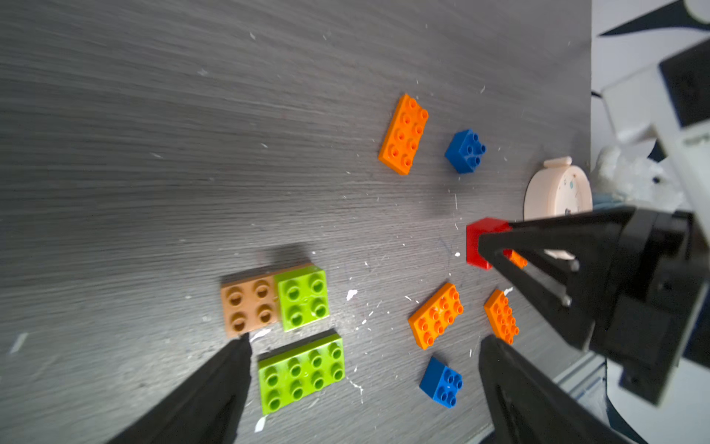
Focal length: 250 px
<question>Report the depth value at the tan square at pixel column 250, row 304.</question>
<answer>166 mm</answer>
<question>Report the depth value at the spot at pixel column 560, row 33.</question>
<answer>417 mm</answer>
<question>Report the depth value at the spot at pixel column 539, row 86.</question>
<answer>380 mm</answer>
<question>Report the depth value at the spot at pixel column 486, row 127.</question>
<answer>312 mm</answer>
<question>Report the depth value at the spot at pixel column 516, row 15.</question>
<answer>347 mm</answer>
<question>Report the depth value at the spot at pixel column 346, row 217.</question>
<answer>214 mm</answer>
